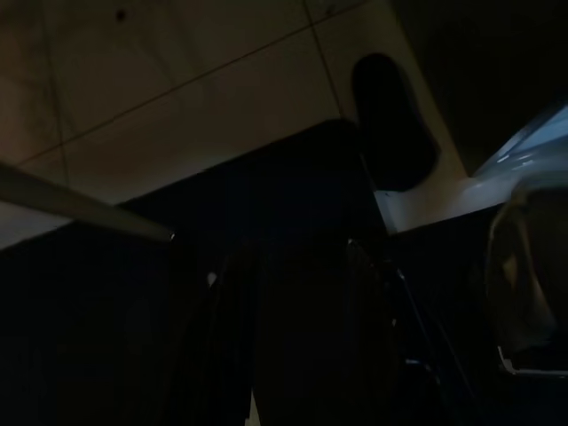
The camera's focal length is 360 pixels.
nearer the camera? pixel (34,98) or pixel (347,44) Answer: Pixel (347,44)
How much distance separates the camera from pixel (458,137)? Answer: Approximately 19.8 inches
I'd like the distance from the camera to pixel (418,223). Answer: Approximately 21.1 inches
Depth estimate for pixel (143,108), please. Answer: Approximately 29.4 inches
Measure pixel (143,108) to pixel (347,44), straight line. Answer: Approximately 16.9 inches
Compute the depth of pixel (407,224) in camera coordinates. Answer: Approximately 21.2 inches
